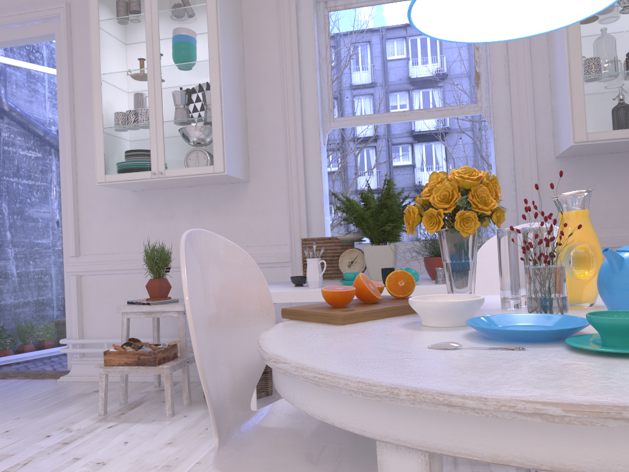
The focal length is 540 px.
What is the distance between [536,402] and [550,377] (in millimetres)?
102

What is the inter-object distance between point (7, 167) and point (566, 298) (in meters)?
4.43

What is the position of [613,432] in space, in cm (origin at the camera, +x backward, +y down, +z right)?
(-53, 19, 29)

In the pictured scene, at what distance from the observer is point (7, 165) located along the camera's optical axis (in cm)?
432

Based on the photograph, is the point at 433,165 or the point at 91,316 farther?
the point at 433,165

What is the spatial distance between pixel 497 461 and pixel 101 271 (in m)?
3.46

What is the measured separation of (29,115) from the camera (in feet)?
14.7

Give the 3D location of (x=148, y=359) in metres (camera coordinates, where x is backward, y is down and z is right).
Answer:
(-2.69, 0.61, -0.82)

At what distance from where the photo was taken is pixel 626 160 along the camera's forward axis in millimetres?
2962

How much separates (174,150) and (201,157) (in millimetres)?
168

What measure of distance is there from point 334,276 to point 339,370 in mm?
2273

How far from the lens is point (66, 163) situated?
369 centimetres

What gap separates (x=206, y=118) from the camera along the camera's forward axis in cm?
307

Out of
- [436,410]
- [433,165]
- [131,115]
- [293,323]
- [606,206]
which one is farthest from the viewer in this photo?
[433,165]

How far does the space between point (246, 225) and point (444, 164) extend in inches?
144

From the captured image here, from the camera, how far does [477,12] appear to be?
1689 mm

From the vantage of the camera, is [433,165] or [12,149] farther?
[433,165]

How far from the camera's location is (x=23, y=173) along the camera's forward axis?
14.5ft

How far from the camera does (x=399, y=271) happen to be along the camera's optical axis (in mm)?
1404

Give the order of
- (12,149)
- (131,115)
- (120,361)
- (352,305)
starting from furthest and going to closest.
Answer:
1. (12,149)
2. (131,115)
3. (120,361)
4. (352,305)

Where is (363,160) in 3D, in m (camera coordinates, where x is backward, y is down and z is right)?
(-6.64, -0.92, 0.60)

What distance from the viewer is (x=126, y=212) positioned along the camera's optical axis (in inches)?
142
